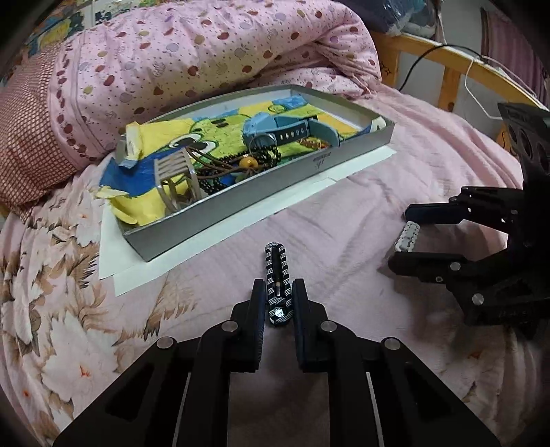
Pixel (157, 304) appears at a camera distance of 123 millimetres.
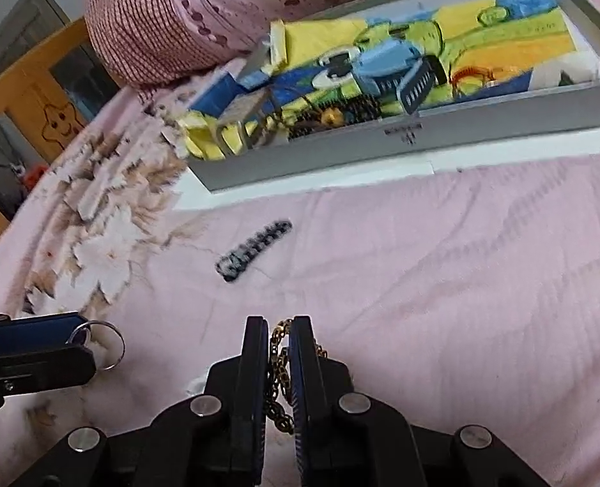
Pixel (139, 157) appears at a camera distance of 462 millimetres.
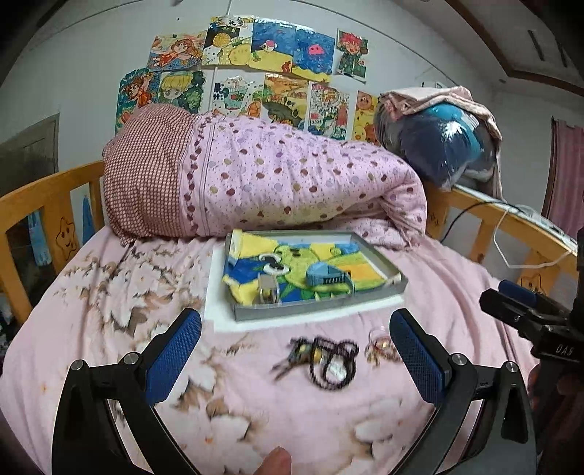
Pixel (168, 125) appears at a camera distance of 477 millimetres.
